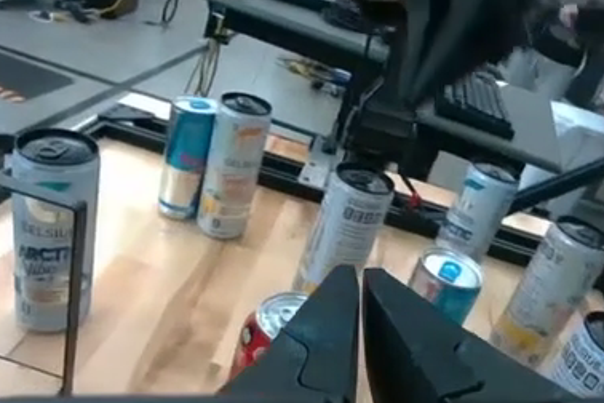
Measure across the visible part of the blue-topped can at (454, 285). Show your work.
True size ≈ 5.1 cm
Endpoints: (416, 266), (477, 297)
Size in the image = √((477 − 416)² + (297 − 266)²) = 68 px
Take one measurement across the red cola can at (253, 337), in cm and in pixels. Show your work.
True size ≈ 5.6 cm
Endpoints: (232, 365), (289, 293)
Size in the image = √((289 − 232)² + (365 − 293)²) = 92 px
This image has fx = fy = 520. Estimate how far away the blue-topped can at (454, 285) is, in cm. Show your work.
Depth = focal length × true size / size in the image = 520 × 5.1 / 68 = 39.0 cm
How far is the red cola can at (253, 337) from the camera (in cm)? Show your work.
Depth = focal length × true size / size in the image = 520 × 5.6 / 92 = 31.7 cm
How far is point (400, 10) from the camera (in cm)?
35.2
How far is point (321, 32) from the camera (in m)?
1.012
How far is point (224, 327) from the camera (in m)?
0.469
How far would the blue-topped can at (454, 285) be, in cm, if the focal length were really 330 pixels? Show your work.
Depth = focal length × true size / size in the image = 330 × 5.1 / 68 = 24.7 cm
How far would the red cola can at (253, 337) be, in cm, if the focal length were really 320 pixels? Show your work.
Depth = focal length × true size / size in the image = 320 × 5.6 / 92 = 19.5 cm
